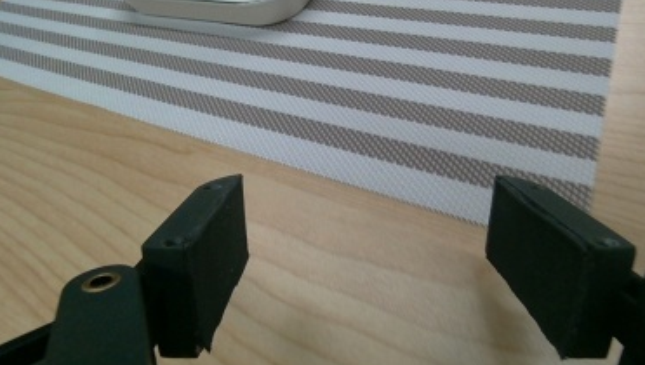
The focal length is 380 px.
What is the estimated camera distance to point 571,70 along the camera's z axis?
15.1 centimetres

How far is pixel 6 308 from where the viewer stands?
146mm

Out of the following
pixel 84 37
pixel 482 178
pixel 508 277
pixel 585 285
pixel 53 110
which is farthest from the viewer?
pixel 84 37

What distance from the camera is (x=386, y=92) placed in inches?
6.56

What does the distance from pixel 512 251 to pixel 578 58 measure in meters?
0.115

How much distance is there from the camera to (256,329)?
0.394 feet

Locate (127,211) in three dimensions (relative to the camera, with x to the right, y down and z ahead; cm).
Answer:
(-8.2, 1.2, 16.1)

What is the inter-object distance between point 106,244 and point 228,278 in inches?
3.68

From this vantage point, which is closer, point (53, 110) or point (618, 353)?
point (618, 353)

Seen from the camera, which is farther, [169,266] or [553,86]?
[553,86]

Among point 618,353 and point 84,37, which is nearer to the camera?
point 618,353

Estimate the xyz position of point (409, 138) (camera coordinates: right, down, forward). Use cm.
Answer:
(3.5, -1.8, 15.0)

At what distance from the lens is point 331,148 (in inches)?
6.12

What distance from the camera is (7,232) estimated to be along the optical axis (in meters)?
0.169

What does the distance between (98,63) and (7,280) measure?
0.461ft

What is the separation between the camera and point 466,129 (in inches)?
5.74

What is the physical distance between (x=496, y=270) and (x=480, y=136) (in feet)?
0.180

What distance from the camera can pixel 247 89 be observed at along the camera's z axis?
0.189 m

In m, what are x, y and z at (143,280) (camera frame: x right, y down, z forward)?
(-0.032, 0.017, 0.068)

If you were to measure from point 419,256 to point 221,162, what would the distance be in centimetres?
9.2

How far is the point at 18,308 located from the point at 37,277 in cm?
1.2

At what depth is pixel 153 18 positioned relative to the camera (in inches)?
10.01

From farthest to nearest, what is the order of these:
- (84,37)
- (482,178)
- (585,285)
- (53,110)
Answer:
(84,37), (53,110), (482,178), (585,285)
